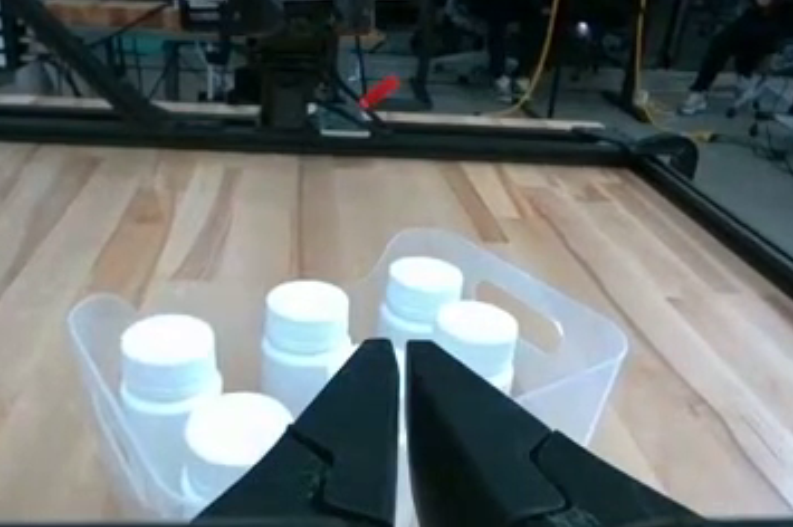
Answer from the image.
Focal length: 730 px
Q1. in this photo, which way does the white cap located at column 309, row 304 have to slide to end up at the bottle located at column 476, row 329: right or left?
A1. right

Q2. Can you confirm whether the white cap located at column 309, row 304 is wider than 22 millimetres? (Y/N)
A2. Y

